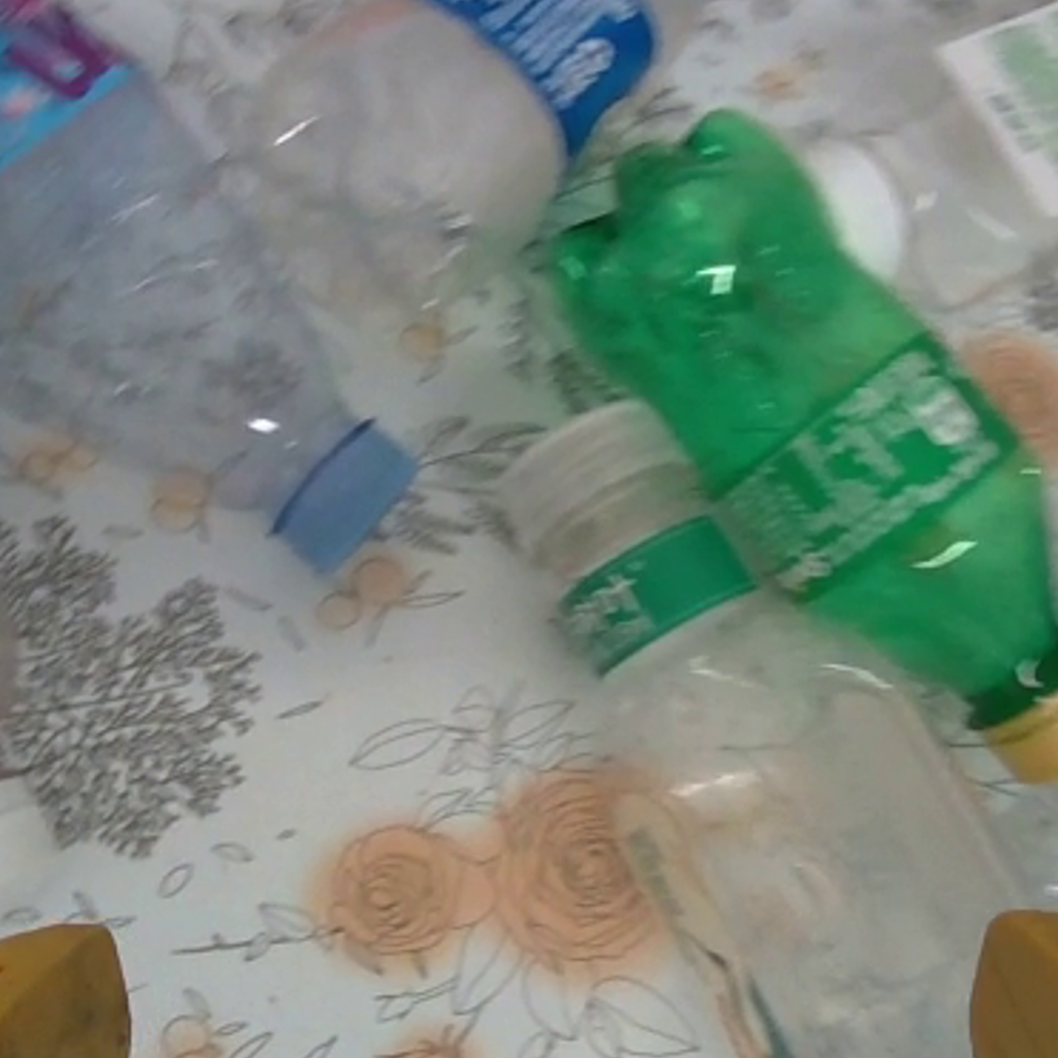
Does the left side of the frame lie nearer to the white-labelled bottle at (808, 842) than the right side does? no
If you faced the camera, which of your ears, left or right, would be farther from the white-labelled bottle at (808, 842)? right
